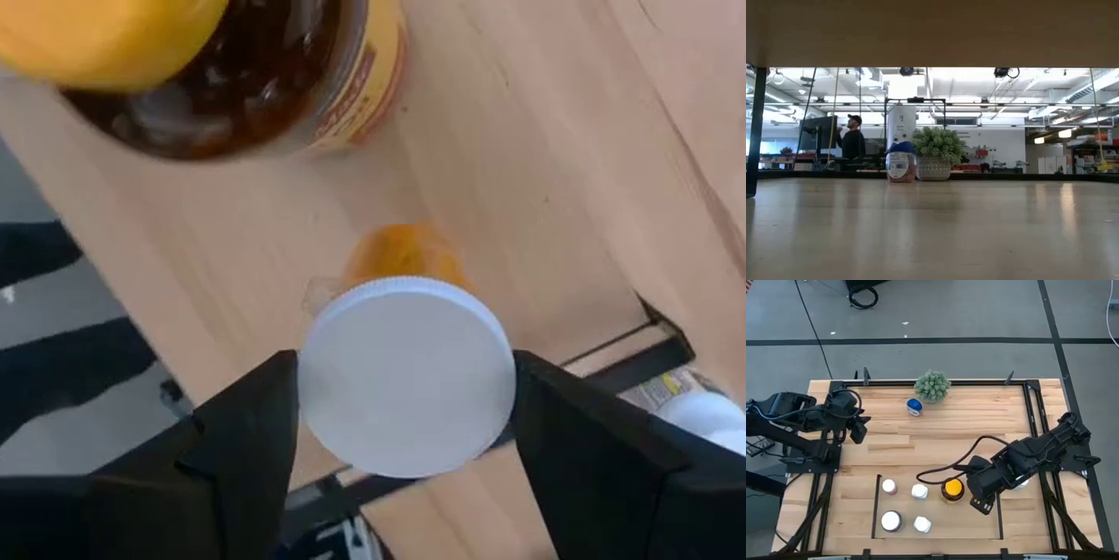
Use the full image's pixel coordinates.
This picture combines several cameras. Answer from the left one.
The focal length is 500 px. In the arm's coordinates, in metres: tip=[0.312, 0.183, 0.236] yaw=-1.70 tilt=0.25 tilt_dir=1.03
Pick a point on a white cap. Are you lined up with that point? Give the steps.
White cap: pixel (409, 374)
Where the gripper would land: (410, 369)
Offset right in the picture ≈ 0.001 m
Offset up in the picture ≈ 0.003 m
Picture right, in the arm's axes = (cos(yaw), sin(yaw)) = (cos(-1.70), sin(-1.70)) = (-0.129, -0.992)
Picture up, in the arm's axes = (-sin(yaw), cos(yaw)) = (0.992, -0.129)
Move = offset right × picture right + offset up × picture up = 0.001 × (-0.129, -0.992) + 0.003 × (0.992, -0.129) = (0.003, -0.001) m
Target = tip + move = (0.312, 0.183) + (0.003, -0.001) = (0.315, 0.182) m
Length of the move = √(0.003² + (-0.001)²) = 0.003 m
Lined up (within 0.02 m)? 0.003 < 0.02, so yes
